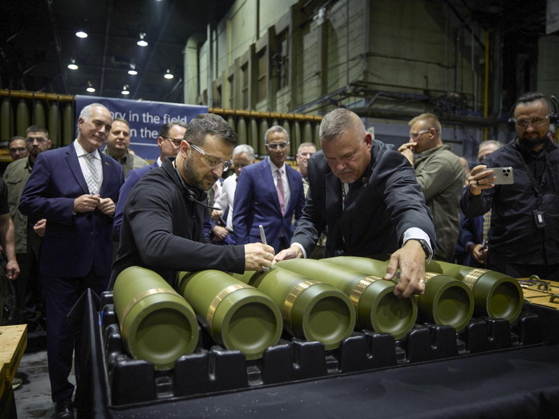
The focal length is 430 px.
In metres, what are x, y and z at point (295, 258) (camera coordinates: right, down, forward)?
(0.07, 0.23, 2.04)

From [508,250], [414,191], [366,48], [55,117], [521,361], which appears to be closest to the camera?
[521,361]

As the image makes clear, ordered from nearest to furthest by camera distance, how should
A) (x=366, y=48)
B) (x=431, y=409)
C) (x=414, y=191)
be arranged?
1. (x=431, y=409)
2. (x=414, y=191)
3. (x=366, y=48)

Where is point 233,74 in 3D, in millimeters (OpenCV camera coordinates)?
(-1708, -4960, 15799)

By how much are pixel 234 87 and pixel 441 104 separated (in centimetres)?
790

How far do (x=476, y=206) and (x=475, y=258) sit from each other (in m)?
1.80

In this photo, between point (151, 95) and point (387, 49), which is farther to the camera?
point (151, 95)

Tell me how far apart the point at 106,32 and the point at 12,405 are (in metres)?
16.7

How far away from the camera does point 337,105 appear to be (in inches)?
408

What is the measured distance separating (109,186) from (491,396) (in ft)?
9.37

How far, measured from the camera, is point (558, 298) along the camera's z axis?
2.01m

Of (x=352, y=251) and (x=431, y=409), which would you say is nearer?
(x=431, y=409)

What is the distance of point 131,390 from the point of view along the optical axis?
3.25 feet

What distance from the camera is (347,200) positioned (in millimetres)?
2286

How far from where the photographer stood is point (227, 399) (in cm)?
105

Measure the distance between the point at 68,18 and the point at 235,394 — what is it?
16.1 m

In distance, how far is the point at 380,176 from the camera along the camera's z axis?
6.73ft

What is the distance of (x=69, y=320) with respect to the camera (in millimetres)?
2050

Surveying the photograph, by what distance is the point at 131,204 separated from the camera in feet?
5.78

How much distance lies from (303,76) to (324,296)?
11.5 metres

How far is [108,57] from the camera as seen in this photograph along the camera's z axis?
18892 mm

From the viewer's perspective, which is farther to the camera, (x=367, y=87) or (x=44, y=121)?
(x=367, y=87)

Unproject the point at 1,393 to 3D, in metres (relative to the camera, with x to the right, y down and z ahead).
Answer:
(-0.84, 0.56, 1.29)
